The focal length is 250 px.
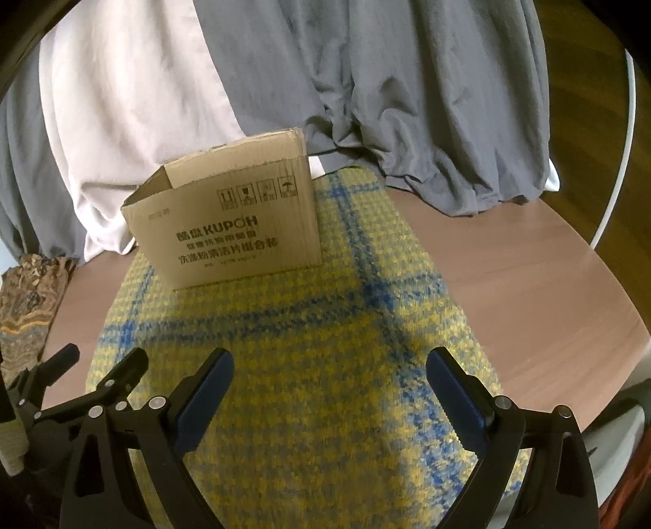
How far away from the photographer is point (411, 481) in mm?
145

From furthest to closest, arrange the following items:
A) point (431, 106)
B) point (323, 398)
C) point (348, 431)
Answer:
point (431, 106), point (323, 398), point (348, 431)

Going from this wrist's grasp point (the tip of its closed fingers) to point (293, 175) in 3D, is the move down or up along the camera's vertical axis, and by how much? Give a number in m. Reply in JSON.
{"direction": "up", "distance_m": 0.138}

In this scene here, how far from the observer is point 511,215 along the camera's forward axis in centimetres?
39.1

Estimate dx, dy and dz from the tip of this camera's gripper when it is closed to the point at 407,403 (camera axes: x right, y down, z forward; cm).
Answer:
(6.7, 7.2, 6.4)

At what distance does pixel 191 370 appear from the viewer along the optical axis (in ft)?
0.77

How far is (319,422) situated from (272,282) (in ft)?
0.60

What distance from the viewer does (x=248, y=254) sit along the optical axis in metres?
0.29

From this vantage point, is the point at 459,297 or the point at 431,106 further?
the point at 431,106

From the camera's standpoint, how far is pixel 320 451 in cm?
17.3

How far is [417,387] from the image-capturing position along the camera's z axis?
0.667ft

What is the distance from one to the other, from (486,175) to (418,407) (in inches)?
14.82

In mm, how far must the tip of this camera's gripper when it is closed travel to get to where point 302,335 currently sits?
132

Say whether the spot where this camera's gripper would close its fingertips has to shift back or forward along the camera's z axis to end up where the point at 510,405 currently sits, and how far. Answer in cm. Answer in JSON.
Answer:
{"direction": "back", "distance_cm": 6.9}

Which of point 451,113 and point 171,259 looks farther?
point 451,113

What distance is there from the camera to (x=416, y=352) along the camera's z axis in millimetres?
228

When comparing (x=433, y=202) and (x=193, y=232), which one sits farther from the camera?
(x=433, y=202)

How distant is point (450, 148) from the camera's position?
0.40 meters

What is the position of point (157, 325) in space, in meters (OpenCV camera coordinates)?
(-0.233, 0.062, 0.279)

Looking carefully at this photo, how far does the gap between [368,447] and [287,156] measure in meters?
0.38

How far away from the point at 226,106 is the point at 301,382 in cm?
53.6

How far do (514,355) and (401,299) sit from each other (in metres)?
0.15

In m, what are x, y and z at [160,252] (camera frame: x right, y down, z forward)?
(-0.215, -0.036, 0.267)

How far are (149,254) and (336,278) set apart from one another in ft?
0.82

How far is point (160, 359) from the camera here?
24.3 centimetres

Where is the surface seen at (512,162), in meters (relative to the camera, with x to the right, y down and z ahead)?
(0.382, -0.246, 0.379)

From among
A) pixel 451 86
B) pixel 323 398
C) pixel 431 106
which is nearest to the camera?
pixel 323 398
